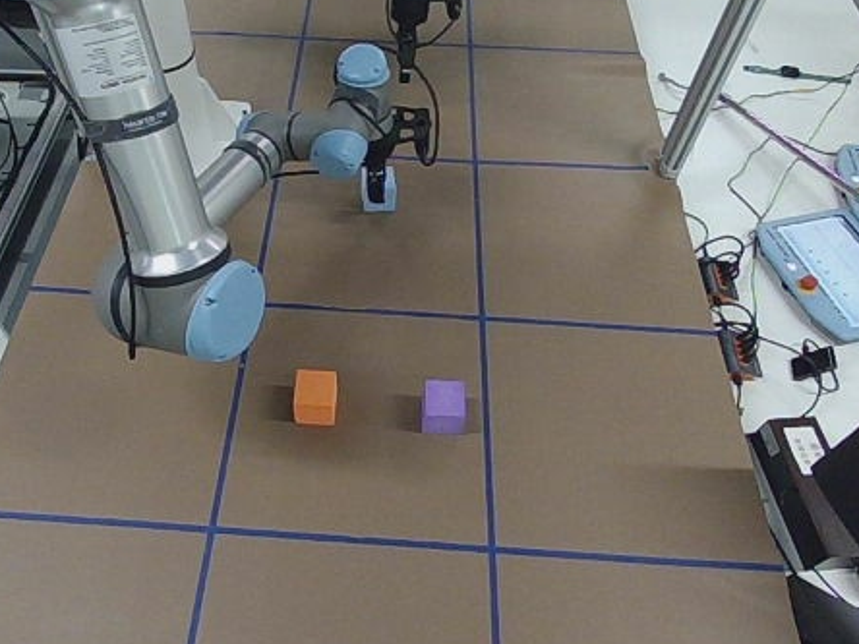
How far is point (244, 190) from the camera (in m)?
1.028
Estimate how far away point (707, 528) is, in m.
1.020
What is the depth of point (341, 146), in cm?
102.7
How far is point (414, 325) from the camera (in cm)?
122.2
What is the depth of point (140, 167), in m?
0.705
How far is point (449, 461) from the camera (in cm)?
107.7
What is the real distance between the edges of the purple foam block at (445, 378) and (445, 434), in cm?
8.7
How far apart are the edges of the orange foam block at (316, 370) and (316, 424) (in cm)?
8.6
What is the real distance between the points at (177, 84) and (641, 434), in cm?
99.6
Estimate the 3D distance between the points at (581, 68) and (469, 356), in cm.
85.0
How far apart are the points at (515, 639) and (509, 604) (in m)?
0.043
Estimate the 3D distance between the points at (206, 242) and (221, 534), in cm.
45.9
